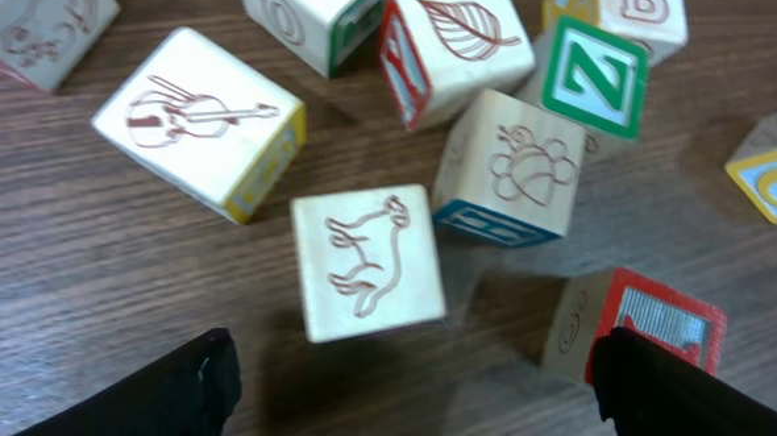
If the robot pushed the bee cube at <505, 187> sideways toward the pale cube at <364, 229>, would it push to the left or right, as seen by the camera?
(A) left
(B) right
A

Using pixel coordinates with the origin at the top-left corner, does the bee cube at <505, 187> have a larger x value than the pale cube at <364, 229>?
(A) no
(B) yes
B

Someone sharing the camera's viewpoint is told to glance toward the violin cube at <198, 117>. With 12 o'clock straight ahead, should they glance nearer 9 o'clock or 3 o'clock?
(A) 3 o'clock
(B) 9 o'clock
B

